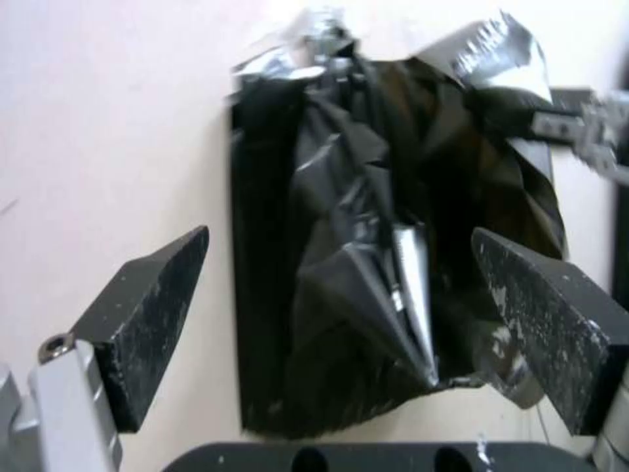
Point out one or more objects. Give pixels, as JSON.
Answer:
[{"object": "bag", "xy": [354, 282]}]

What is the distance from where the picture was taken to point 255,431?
1.421ft

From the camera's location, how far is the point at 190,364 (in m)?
0.401

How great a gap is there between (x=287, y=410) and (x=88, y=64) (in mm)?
374

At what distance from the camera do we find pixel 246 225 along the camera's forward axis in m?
0.375

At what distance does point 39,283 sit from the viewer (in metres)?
0.327

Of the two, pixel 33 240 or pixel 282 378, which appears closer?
pixel 33 240

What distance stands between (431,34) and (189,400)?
0.524 m

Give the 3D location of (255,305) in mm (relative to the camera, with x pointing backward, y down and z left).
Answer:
(-390, 60, 71)

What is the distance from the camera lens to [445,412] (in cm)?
60.6

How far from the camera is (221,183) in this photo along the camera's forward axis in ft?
1.275

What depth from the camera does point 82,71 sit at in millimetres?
322

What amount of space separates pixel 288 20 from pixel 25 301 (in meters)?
0.373

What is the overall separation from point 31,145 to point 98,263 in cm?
10.6

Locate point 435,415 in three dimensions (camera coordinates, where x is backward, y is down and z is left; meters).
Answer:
(-0.594, 0.247, -0.228)

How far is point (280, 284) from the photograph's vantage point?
38.7cm
